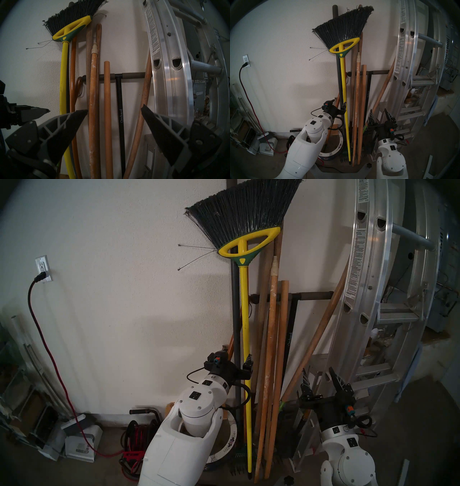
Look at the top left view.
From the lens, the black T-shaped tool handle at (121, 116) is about 50.9 centimetres away.
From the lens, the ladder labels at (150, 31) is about 32.6 centimetres away.
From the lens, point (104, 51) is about 49.7 centimetres away.
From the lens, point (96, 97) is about 39.3 centimetres away.
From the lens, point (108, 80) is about 43.5 centimetres away.
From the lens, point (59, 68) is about 46.2 centimetres away.
